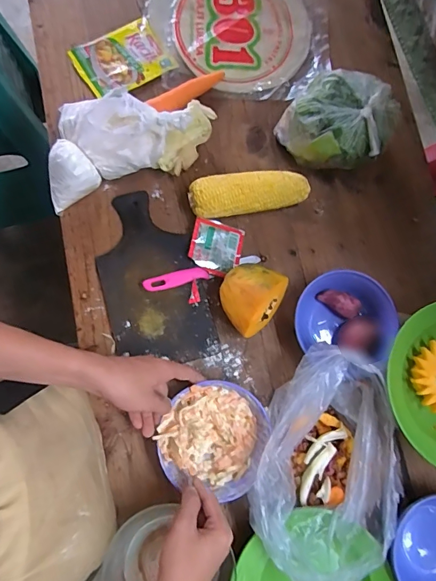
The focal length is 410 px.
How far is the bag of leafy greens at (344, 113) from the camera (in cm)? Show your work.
Edges: (279, 119), (399, 118)
Physical size across the view ≈ 17.9 cm
Apparent size = √((399 - 279)² + (119 - 118)²) = 120 px
Depth = focal length · physical size / apparent size = 410 · 17.9 / 120 = 61.2 cm
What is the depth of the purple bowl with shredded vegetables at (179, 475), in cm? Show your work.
Edges: (216, 380), (180, 490)
Physical size across the view ≈ 15.3 cm
Apparent size = √((216 - 180)² + (490 - 380)²) = 116 px
Depth = focal length · physical size / apparent size = 410 · 15.3 / 116 = 54.1 cm
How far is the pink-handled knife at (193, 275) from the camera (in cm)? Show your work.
Edges: (144, 287), (259, 257)
Physical size across the view ≈ 17.4 cm
Apparent size = √((259 - 144)² + (287 - 257)²) = 119 px
Depth = focal length · physical size / apparent size = 410 · 17.4 / 119 = 59.9 cm
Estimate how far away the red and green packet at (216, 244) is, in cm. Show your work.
Edges: (221, 223), (209, 274)
Physical size across the view ≈ 7.7 cm
Apparent size = √((221 - 209)² + (274 - 223)²) = 52 px
Depth = focal length · physical size / apparent size = 410 · 7.7 / 52 = 60.7 cm
